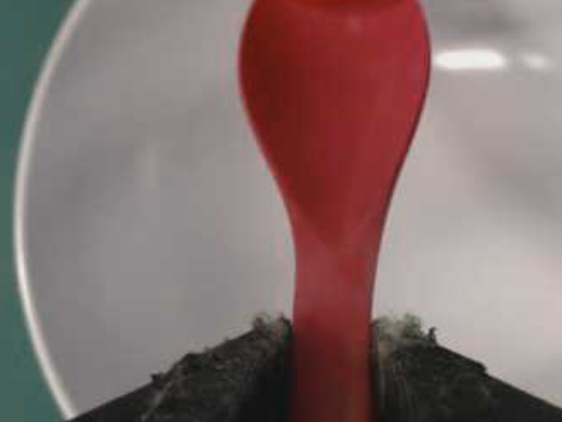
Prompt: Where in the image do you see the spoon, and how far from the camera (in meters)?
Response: (332, 202), 0.17 m

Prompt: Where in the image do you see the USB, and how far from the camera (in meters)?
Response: No USB visible.

